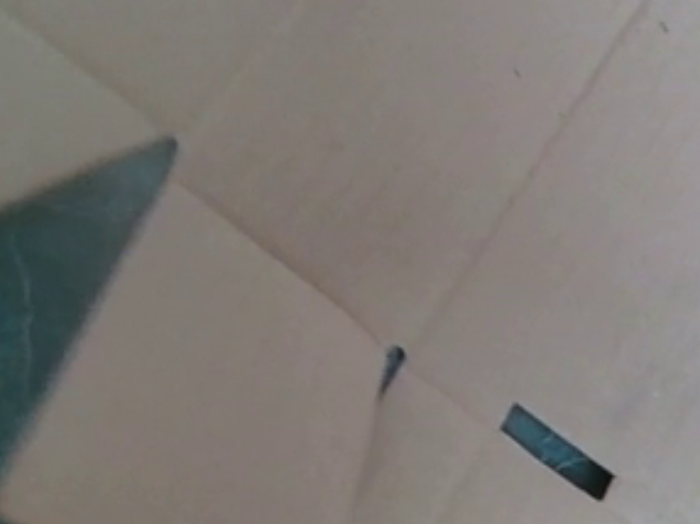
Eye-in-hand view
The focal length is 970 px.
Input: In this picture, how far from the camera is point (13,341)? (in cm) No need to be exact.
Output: 11 cm
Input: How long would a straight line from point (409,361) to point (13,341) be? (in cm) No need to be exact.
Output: 5 cm
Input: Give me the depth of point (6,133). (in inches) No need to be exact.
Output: 4 in
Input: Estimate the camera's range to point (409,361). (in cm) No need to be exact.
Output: 13 cm
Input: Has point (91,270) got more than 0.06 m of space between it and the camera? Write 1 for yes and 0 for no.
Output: 1
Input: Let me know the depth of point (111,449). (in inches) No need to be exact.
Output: 5 in
